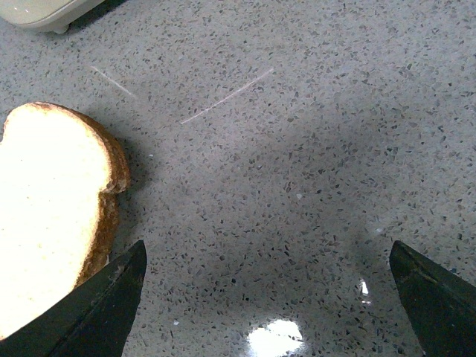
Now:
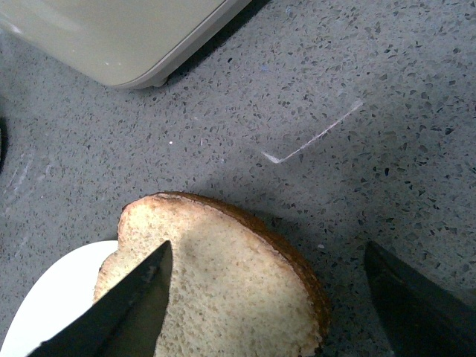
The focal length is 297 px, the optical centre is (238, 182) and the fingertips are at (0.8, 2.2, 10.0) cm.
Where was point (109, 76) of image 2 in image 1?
[15, 16]
